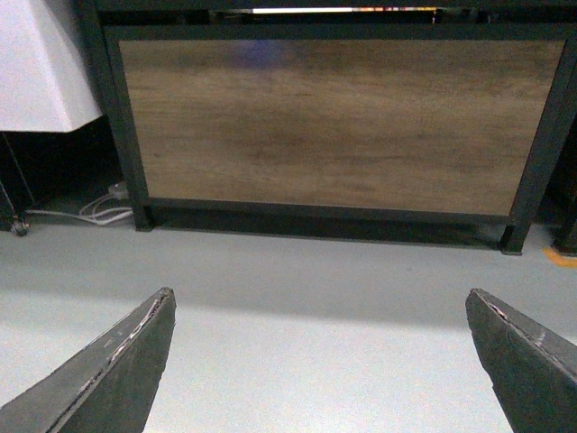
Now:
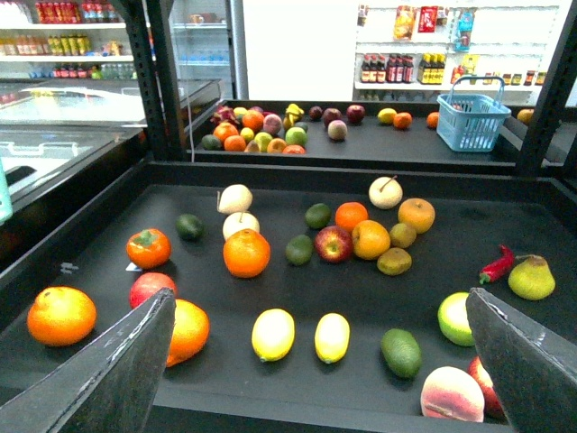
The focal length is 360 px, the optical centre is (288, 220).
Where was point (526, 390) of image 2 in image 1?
on the gripper
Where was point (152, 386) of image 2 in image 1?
on the gripper
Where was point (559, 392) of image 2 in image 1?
on the gripper
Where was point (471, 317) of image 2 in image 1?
on the gripper
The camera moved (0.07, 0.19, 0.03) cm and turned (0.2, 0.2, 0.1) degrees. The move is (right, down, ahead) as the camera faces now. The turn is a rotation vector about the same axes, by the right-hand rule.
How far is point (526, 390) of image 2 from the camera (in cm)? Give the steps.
Match in image 1: it moves with the camera, so can't triangulate
Estimated depth ≈ 7.9 cm
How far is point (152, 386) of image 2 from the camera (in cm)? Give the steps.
Match in image 1: it moves with the camera, so can't triangulate
Estimated depth ≈ 8.9 cm
